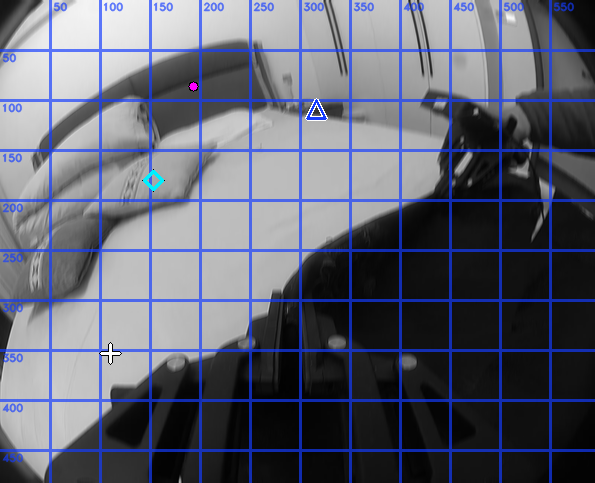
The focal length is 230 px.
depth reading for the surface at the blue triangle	1.69 m
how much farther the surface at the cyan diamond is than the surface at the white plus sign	0.33 m
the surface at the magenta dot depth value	1.31 m
